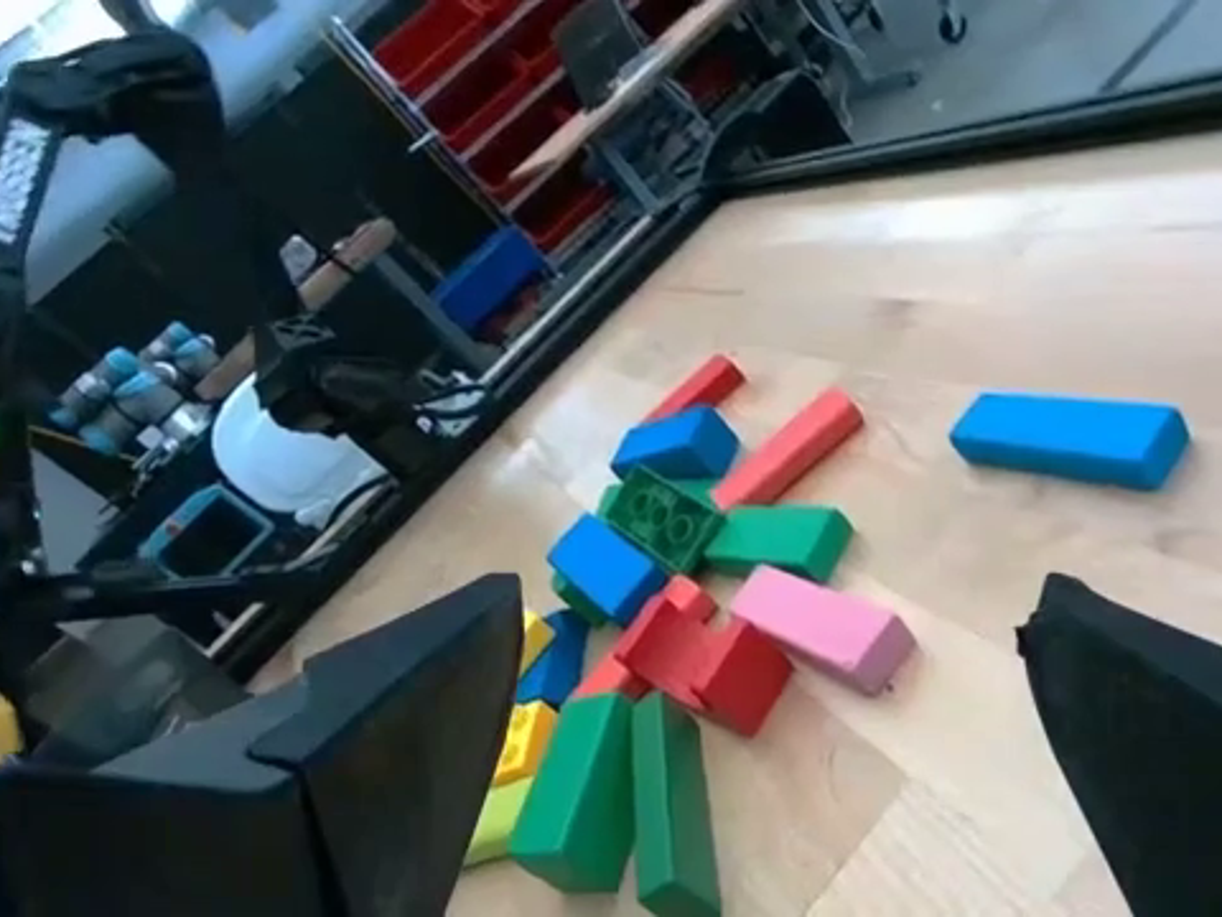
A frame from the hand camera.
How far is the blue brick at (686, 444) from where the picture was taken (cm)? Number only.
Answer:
40.4
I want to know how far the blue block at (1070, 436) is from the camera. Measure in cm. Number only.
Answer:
26.5
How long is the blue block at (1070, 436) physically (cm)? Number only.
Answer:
7.5
